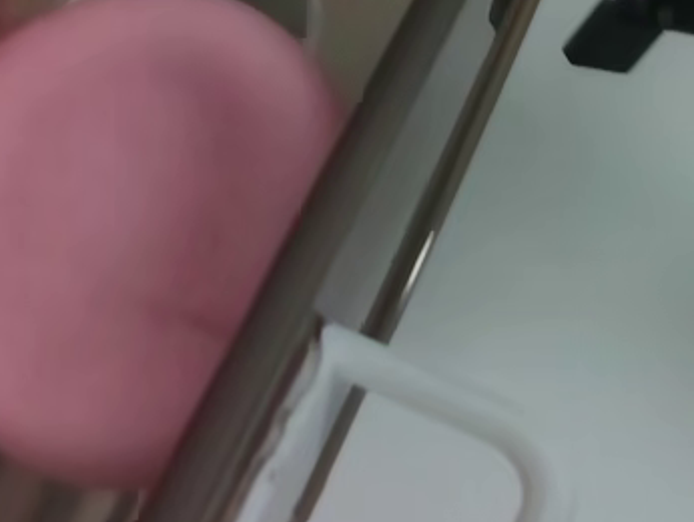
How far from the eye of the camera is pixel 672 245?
0.367m

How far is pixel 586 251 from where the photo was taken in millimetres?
367

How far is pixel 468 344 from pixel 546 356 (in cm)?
2.4

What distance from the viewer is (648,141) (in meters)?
0.371

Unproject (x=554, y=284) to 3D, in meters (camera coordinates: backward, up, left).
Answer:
(-0.366, -0.007, -0.062)

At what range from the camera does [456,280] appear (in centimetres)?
36.7

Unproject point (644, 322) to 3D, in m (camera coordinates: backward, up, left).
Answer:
(-0.365, -0.018, -0.089)

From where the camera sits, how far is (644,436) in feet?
1.185

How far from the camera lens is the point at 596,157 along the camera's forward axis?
37.1 cm

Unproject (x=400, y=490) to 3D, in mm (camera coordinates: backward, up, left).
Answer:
(-360, -67, -16)

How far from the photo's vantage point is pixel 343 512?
36.0cm

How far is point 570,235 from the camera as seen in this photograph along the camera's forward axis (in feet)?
1.207

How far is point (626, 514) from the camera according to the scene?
0.359 metres
